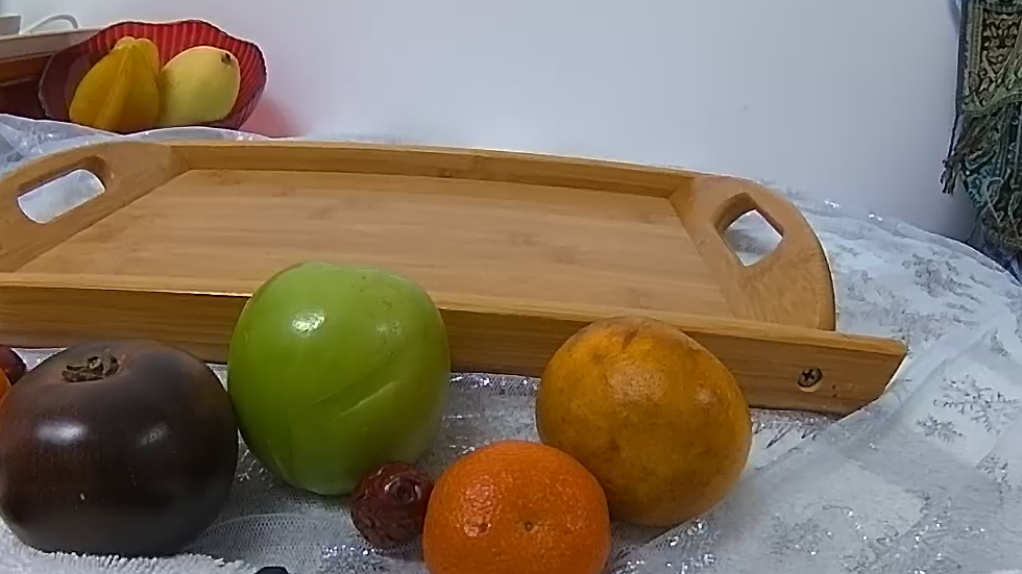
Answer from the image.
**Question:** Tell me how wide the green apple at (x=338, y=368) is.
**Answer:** About 0.054 meters.

